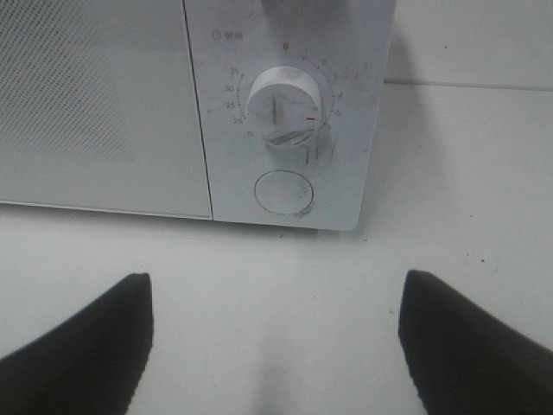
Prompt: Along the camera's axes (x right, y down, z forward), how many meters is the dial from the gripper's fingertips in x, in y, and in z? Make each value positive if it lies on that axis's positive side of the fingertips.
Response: [0.004, -0.073, 0.081]

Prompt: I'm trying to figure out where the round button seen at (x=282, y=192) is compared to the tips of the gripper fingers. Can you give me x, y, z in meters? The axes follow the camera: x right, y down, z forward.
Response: [0.004, -0.031, 0.140]

